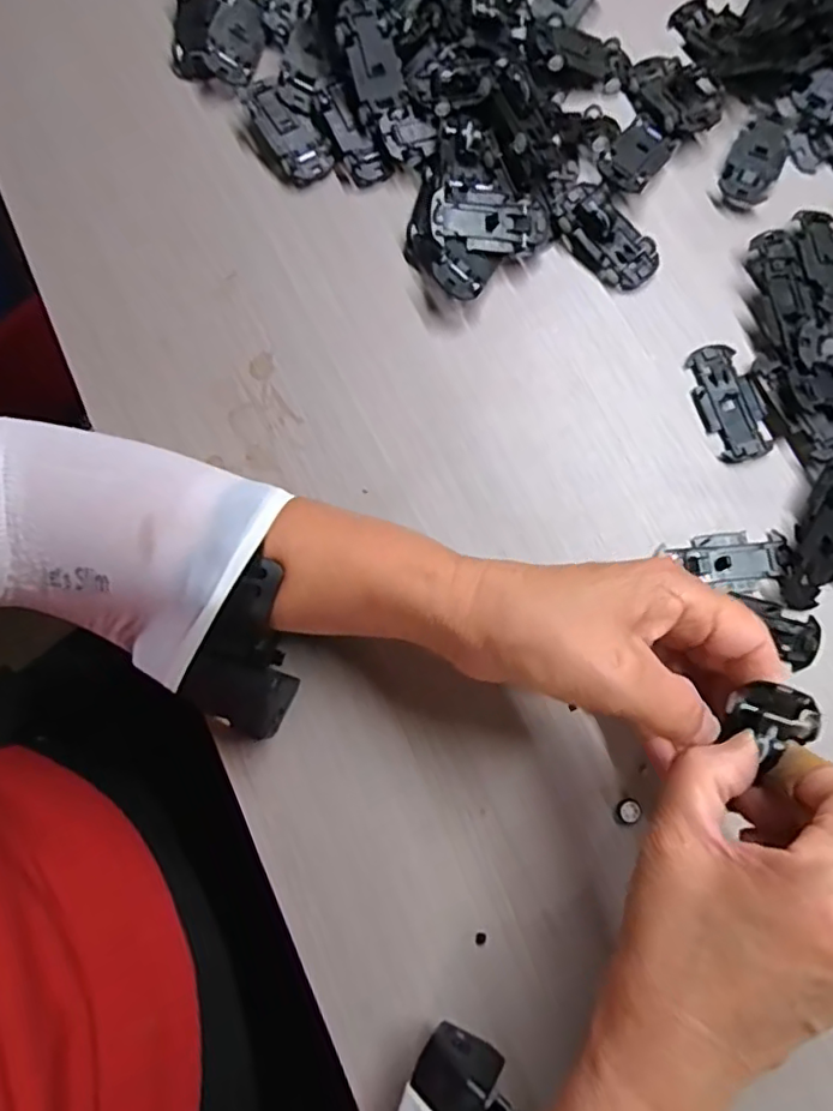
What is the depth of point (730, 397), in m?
0.357
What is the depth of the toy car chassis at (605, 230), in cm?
37.7
